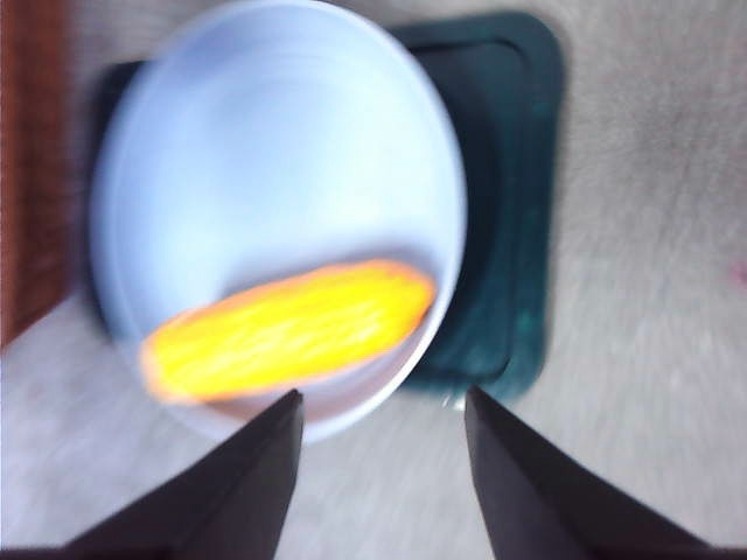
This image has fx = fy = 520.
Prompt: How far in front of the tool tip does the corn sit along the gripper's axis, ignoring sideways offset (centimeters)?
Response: 8.9 centimetres ahead.

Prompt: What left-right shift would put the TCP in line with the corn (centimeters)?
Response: That's 4.1 centimetres left.

